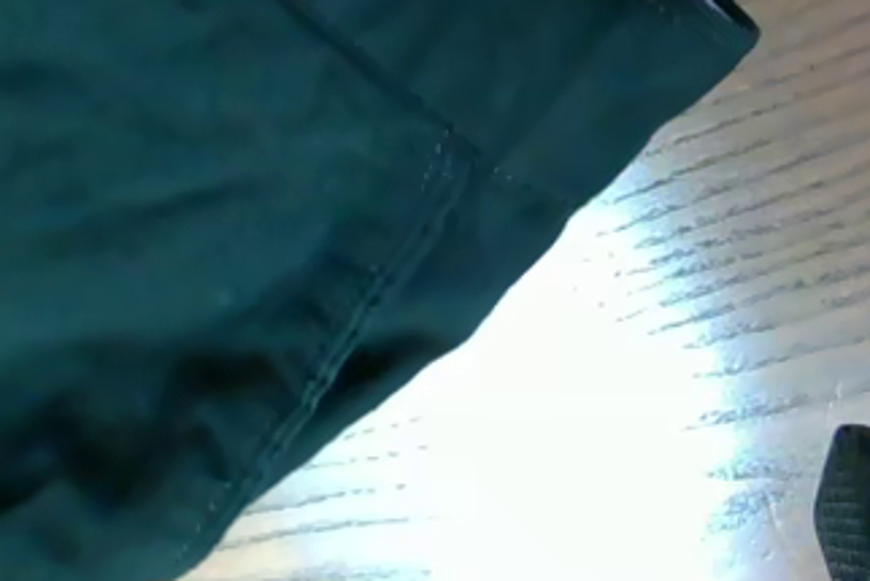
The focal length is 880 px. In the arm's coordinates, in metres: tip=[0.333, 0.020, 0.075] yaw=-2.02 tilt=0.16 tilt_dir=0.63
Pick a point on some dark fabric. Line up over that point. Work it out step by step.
Dark fabric: pixel (31, 206)
Spot straight below the gripper: (434, 250)
Error right in the picture ≈ -0.077 m
Error up in the picture ≈ 0.004 m
Picture right, in the arm's axes = (cos(yaw), sin(yaw)) = (cos(-2.02), sin(-2.02)) = (-0.434, -0.901)
Picture up, in the arm's axes = (-sin(yaw), cos(yaw)) = (0.901, -0.434)
Move = error right × picture right + error up × picture up = -0.077 × (-0.434, -0.901) + 0.004 × (0.901, -0.434) = (0.037, 0.068) m
New position = tip + move = (0.333, 0.020) + (0.037, 0.068) = (0.370, 0.088) m
Length of the move = √(0.037² + 0.068²) = 0.077 m
Lined up already (within 0.02 m)? 0.077 ≥ 0.02, so no
